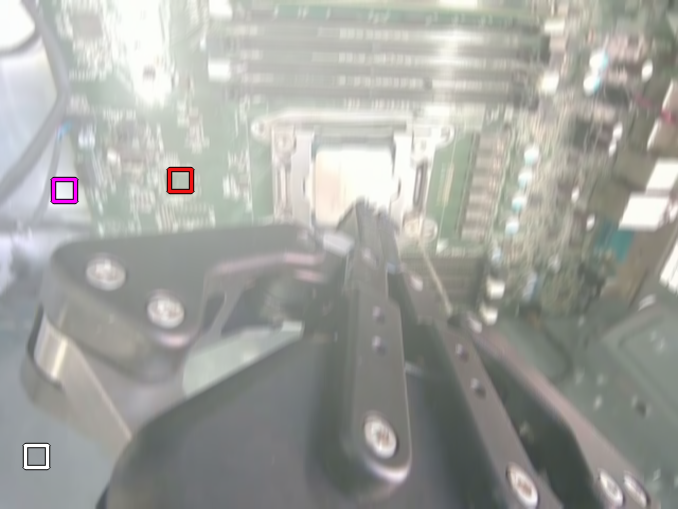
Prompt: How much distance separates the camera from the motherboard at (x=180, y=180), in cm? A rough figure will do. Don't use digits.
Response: Twenty-two centimetres

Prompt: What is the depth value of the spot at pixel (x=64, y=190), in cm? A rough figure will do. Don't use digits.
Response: Twenty-four centimetres

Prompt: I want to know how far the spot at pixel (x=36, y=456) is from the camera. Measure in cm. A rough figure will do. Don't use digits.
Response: Eighteen centimetres

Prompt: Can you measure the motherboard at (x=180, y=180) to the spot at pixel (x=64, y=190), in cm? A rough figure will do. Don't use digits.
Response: Seven centimetres

